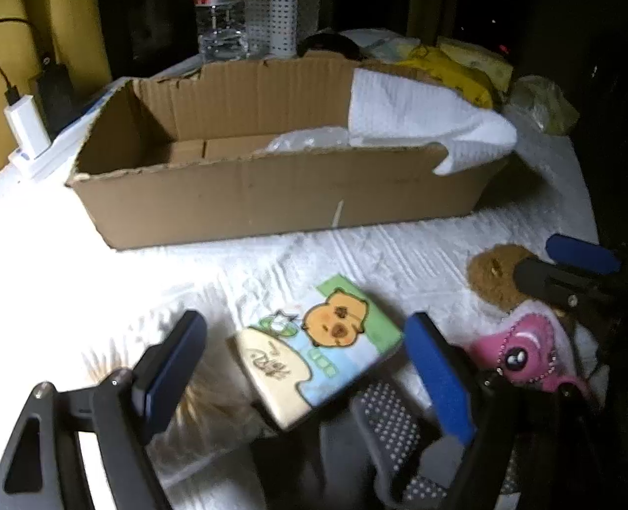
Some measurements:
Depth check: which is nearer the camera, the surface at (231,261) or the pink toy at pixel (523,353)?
The pink toy at pixel (523,353) is closest.
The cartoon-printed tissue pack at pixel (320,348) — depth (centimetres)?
Somewhere near 11.6 centimetres.
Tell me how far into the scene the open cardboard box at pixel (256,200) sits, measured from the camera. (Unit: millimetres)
About 148 millimetres from the camera.
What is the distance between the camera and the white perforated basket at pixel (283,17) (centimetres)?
It's about 34.3 centimetres away.
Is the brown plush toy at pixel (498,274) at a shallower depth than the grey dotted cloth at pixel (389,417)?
No
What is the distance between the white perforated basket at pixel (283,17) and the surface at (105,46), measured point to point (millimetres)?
About 260 millimetres, straight-line.
